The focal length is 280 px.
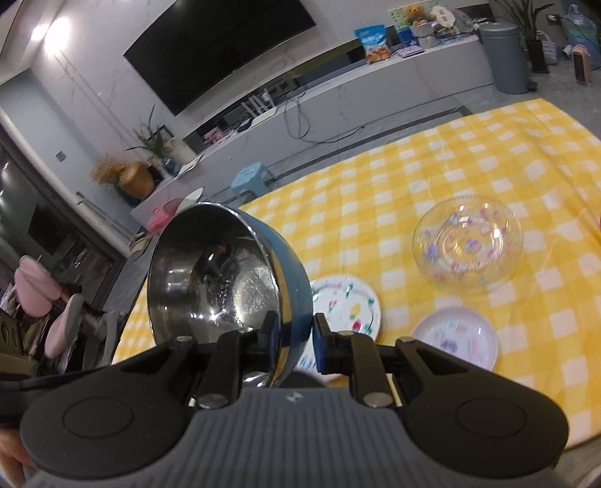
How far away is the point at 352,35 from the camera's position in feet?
4.39

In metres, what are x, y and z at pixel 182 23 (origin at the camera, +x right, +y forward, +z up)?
(-0.731, 1.241, 1.473)

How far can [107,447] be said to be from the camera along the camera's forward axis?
34mm

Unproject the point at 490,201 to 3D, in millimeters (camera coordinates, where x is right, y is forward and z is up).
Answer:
(269, 318, 72)

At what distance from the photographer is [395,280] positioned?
1.112ft

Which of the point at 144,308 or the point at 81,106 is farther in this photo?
the point at 81,106

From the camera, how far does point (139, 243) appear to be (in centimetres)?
234.8

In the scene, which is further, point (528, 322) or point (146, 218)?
point (146, 218)

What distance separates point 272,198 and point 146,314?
439 mm

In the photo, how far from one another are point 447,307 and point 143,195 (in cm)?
261.7

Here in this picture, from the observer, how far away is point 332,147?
62.53 inches

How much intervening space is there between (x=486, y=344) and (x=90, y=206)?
2.80 metres

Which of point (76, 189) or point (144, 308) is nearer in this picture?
point (144, 308)

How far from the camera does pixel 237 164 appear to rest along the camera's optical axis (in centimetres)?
187.8

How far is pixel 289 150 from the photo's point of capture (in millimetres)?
1759

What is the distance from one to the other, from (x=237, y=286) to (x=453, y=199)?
334 millimetres

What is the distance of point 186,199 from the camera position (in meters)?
1.80

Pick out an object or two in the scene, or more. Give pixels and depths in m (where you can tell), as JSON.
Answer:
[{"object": "painted plate", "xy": [354, 311], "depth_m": 0.336}, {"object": "bowl", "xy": [225, 278], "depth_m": 0.184}, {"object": "clear glass dish", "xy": [467, 242]}, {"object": "pale pink plate", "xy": [453, 338], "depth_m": 0.248}]
